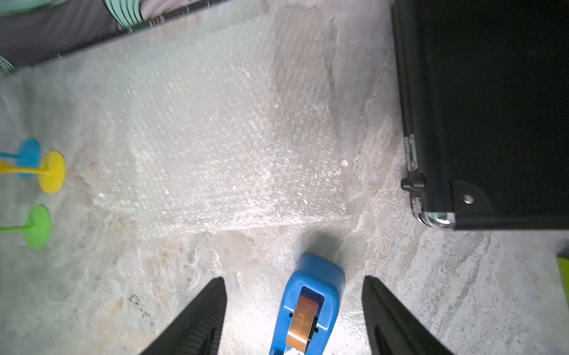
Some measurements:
| the bubble wrap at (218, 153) horizontal side vs hand | Left. |
| distance camera to the bubble wrap | 28.3 centimeters. |
